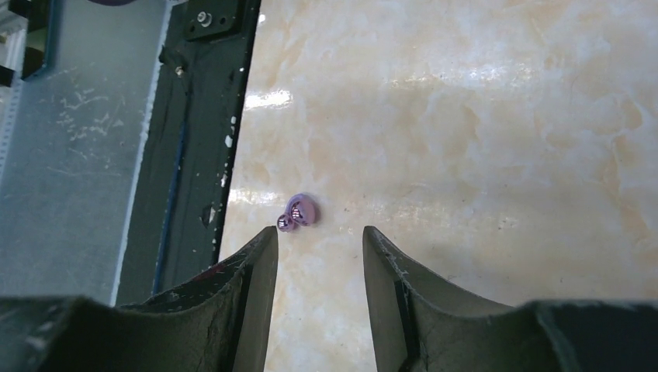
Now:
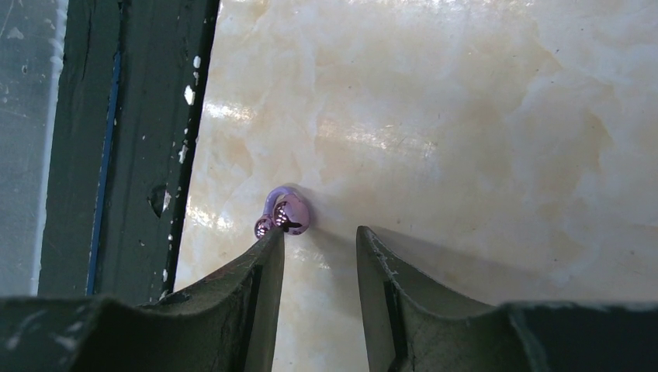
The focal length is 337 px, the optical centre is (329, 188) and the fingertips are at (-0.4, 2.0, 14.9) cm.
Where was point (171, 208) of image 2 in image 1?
[215, 219]
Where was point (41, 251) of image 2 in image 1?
[121, 270]
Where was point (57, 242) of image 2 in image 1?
[133, 260]
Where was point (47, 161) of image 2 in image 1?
[131, 202]
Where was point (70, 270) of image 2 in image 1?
[141, 280]
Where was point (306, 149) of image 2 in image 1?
[303, 162]
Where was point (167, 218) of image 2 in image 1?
[212, 228]
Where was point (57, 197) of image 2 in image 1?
[135, 227]
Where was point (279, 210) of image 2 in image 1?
[294, 208]
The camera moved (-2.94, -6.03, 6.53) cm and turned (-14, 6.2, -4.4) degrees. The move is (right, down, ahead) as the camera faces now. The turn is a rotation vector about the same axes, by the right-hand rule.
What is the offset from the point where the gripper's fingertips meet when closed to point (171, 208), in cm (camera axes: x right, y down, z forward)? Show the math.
In image 1: (215, 219)
Lens distortion: small
With the camera's turn undone = (215, 219) rotated by (14, -6.2, 4.4) degrees = (172, 125)
Disparity in y = 125 - 208 = -83 px
Pixels from centre = 125 - 188 = -63 px
Depth = (focal length · move down - pixels from centre · move ahead) / disparity = (337 · (-6.03) - (-63) · 6.53) / (-83) = (-2032.11 - (-411.39)) / (-83) = -1620.72 / (-83) = 19.5 cm
Right of the camera = (x - centre x) · depth / focal length = (171 - 329) · 19.5 / 337 = -9.1 cm
Down from the camera = (y - centre y) · depth / focal length = (208 - 188) · 19.5 / 337 = 1.2 cm
Offset = (right, down, depth) - fingertips = (-9.1, 1.2, 19.5) - (-0.4, 2.0, 14.9) = (-8.7, -0.8, 4.6) cm
Between the fingers? no
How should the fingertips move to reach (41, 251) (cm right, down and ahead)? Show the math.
In image 1: (121, 270)
Lens distortion: small
With the camera's turn undone = (121, 270) rotated by (14, -6.2, 4.4) degrees = (70, 171)
Disparity in y = 171 - 251 = -80 px
Pixels from centre = 171 - 188 = -17 px
Depth = (focal length · move down - pixels from centre · move ahead) / disparity = (337 · (-6.03) - (-17) · 6.53) / (-80) = (-2032.11 - (-111.01)) / (-80) = -1921.1 / (-80) = 24.0 cm
Right of the camera ≈ -20.8 cm
Down from the camera ≈ 4.6 cm
Offset = (right, down, depth) - fingertips = (-20.8, 4.6, 24.0) - (-0.4, 2.0, 14.9) = (-20.4, 2.6, 9.1) cm
Between the fingers? no
